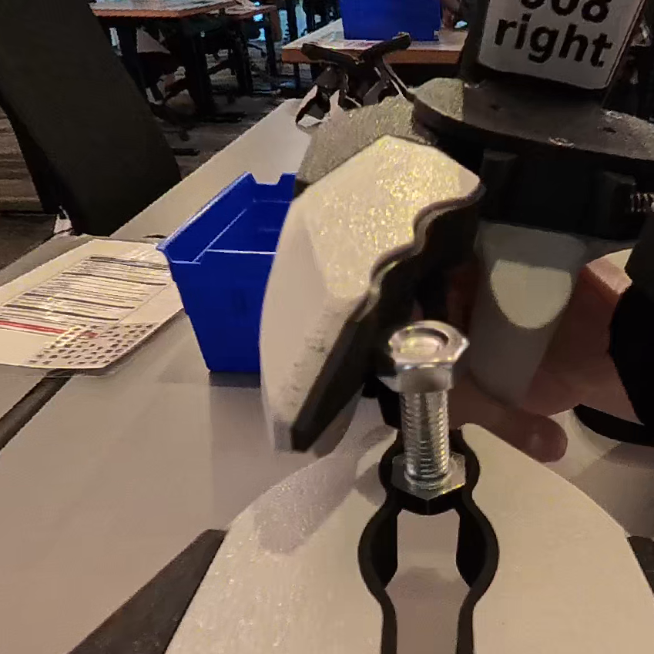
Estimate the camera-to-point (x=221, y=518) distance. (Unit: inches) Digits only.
14.4
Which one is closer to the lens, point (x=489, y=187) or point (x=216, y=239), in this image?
point (x=489, y=187)
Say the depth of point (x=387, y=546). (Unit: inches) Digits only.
3.8
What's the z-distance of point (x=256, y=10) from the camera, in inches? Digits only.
212.8
